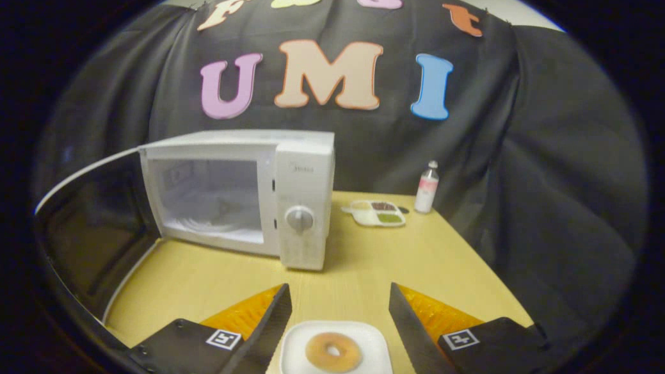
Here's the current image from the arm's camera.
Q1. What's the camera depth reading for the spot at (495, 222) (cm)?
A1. Depth: 70.6 centimetres.

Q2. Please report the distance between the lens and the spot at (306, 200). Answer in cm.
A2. 30.6 centimetres.

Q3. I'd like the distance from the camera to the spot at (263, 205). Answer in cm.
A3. Estimated at 33.8 centimetres.

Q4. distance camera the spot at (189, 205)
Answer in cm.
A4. Depth: 45.3 centimetres.

